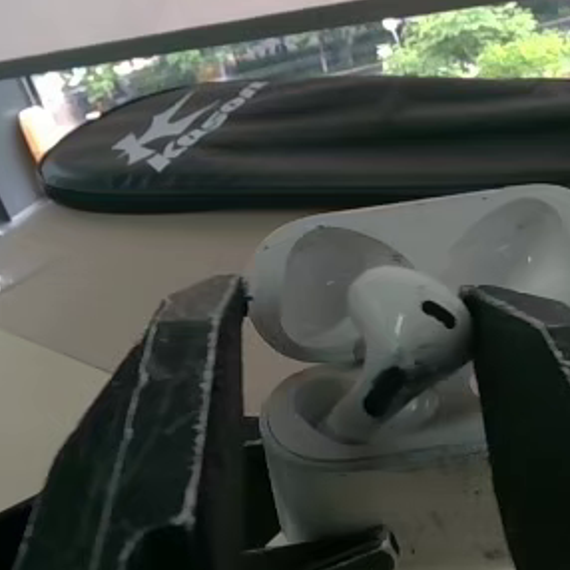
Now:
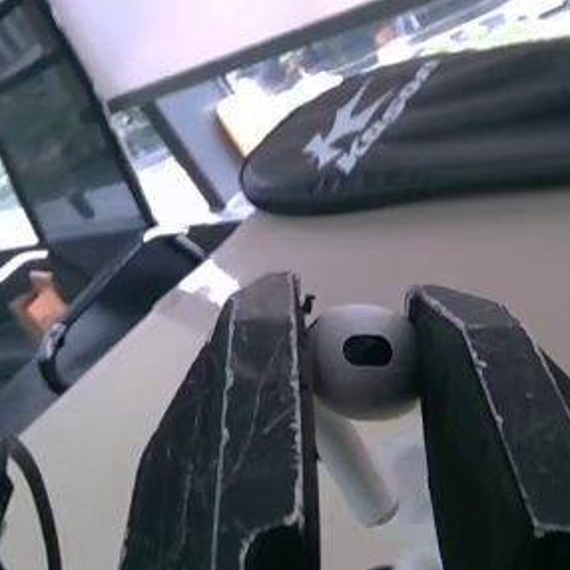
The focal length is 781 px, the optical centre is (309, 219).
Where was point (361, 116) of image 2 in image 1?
[180, 123]
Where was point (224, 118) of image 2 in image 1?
[25, 127]
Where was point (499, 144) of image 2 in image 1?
[318, 161]
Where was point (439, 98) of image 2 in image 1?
[262, 115]
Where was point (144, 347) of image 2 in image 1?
out of view
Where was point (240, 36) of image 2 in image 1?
[59, 38]
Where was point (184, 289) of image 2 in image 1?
out of view
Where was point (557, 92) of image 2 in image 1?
[379, 121]
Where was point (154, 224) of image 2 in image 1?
out of view
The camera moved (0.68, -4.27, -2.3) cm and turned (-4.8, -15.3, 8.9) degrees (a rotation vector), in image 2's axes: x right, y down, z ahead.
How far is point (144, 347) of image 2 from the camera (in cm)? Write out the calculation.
Match in image 1: out of view, so can't triangulate
Depth by eye: about 65.4 cm
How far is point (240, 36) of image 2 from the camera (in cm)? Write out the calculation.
Match in image 1: (59, 38)
Lens distortion: small
With the camera's turn undone = (59, 38) rotated by (4.8, 15.3, -8.9) degrees = (243, 3)
Shift in y = 3 - 36 = -33 px
Pixels from centre = 3 - 219 = -216 px
Depth = (focal length * move down - pixels from centre * move ahead) / shift = (781 * (-4.27) - (-216) * (-2.3)) / (-33) = (-3334.87 - 496.8) / (-33) = -3831.67 / (-33) = 116.1 cm
